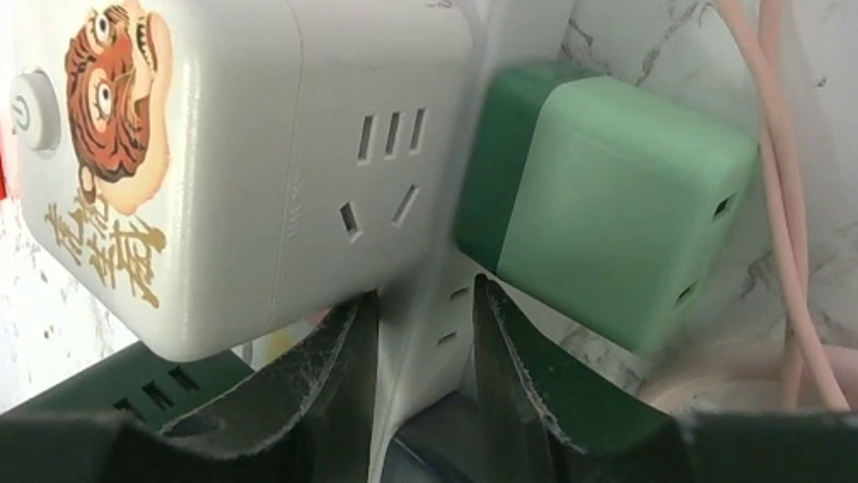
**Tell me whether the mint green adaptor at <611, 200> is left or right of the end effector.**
right

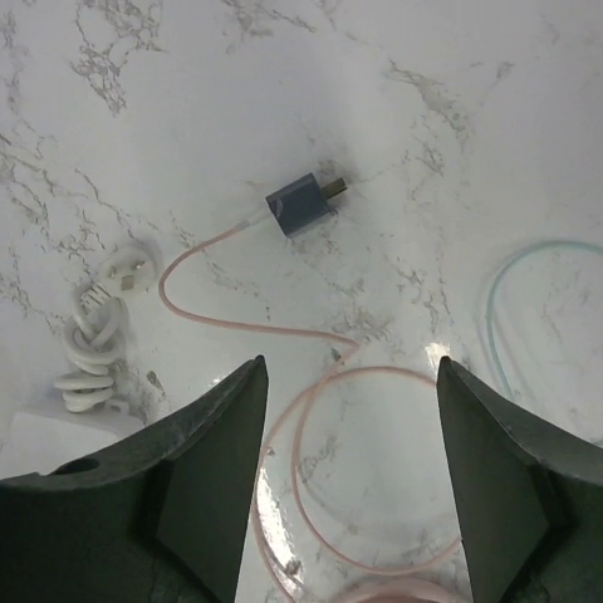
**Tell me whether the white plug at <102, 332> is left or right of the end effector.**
left

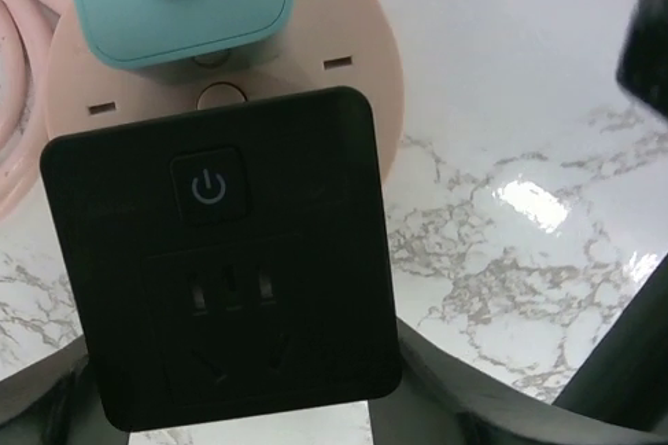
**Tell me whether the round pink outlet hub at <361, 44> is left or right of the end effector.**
right

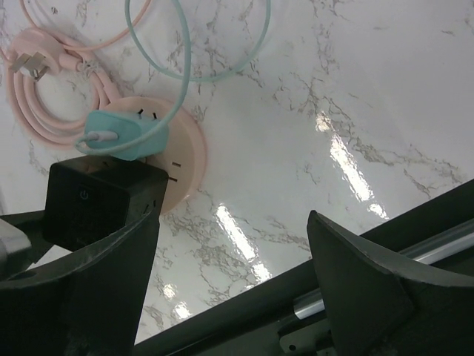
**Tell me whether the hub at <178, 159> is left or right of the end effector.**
left

